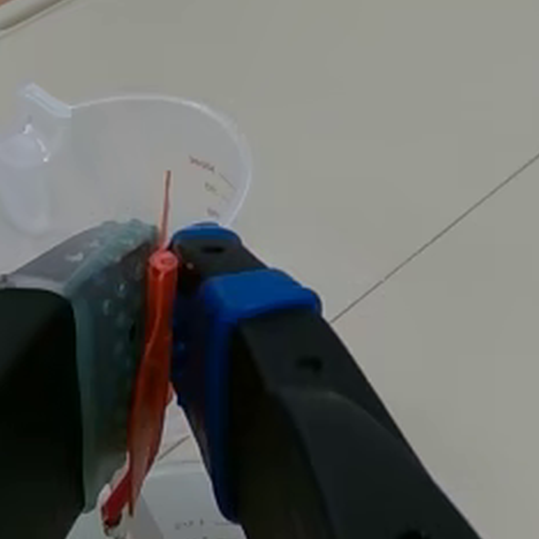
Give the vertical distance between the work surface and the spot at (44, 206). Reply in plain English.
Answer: Measured up from the work surface, the spot at (44, 206) is at 61mm.
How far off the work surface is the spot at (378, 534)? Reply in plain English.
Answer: Relative to the work surface, the height of the spot at (378, 534) is 206mm.
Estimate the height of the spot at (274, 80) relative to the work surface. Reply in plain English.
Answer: Relative to the work surface, the height of the spot at (274, 80) is 0mm.
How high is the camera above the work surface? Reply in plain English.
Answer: The lens's height over the work surface is 271mm.
